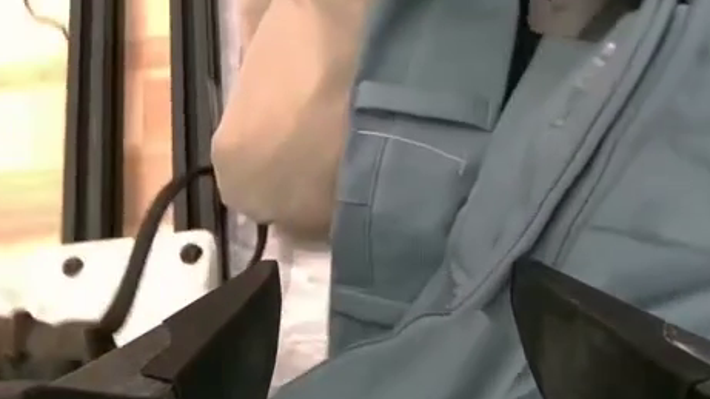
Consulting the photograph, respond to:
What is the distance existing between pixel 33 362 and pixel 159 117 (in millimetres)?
167

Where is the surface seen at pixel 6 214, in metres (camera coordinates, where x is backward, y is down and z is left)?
(-0.262, 0.008, 0.187)

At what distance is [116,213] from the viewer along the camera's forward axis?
24.9 centimetres

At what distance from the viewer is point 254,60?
9.58 inches

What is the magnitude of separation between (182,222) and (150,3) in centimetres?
13.6

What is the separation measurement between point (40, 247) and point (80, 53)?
0.367 feet

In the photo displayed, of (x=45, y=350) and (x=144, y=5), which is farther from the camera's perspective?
(x=144, y=5)

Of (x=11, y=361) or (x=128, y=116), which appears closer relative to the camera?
(x=11, y=361)

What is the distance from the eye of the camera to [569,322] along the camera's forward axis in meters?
0.083

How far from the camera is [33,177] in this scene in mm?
267

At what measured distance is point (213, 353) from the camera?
0.069 meters

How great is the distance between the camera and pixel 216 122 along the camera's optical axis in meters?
0.251

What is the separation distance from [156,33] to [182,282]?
5.81 inches

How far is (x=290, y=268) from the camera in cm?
23.7

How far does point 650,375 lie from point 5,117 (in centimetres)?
32.7

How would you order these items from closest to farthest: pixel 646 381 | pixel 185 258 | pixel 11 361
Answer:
1. pixel 646 381
2. pixel 11 361
3. pixel 185 258

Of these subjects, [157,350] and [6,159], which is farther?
[6,159]

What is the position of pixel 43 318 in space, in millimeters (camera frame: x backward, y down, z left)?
(-225, 54, 143)

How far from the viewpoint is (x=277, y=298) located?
10.3 centimetres

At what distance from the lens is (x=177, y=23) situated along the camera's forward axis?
0.890 ft

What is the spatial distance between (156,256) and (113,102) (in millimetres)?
97

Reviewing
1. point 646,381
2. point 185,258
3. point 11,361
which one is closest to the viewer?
point 646,381

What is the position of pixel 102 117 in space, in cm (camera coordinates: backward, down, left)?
(-26.3, -4.4, 13.5)
